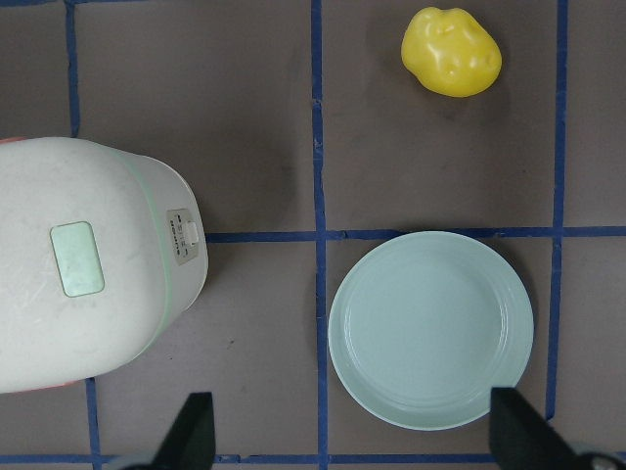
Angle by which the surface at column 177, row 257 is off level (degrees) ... 87 degrees
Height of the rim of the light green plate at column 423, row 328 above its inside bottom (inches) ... 0.5 inches
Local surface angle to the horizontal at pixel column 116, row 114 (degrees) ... 0 degrees
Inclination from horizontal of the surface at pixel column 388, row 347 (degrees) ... 3 degrees
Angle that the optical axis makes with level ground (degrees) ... 84 degrees
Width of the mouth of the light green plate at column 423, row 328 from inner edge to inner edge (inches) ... 7.5 inches
